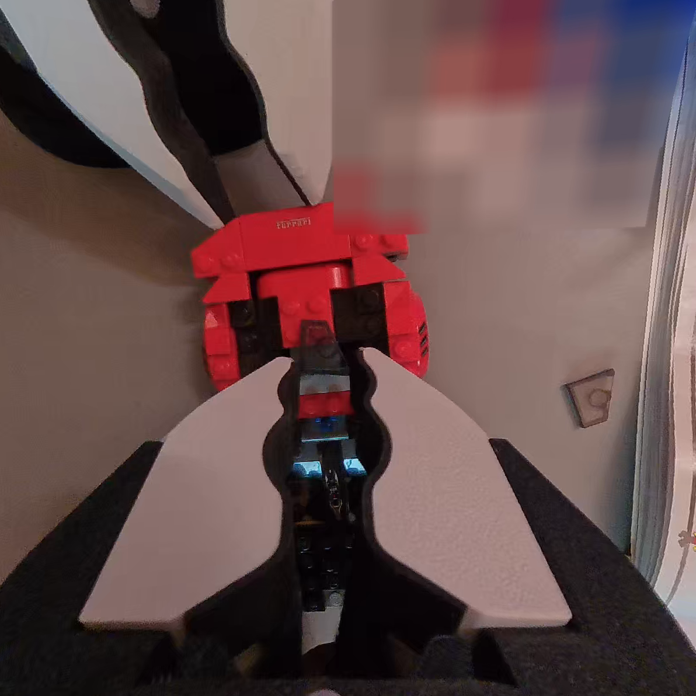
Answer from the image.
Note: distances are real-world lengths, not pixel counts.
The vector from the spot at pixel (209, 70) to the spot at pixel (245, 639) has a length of 0.17 meters.
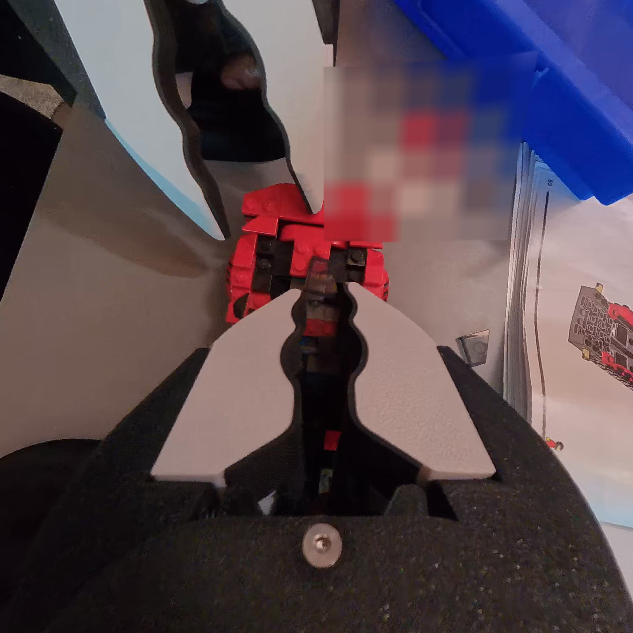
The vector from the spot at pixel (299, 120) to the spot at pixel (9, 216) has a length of 0.19 meters.
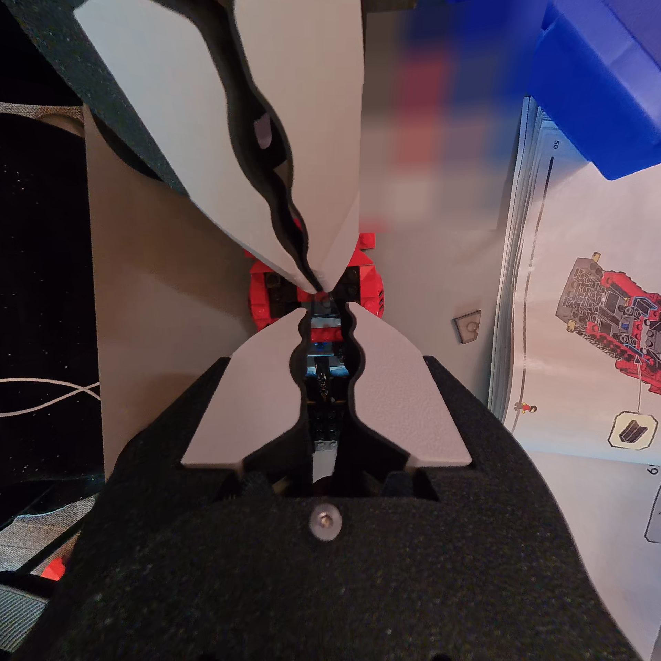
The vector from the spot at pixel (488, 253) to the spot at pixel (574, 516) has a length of 0.17 meters.
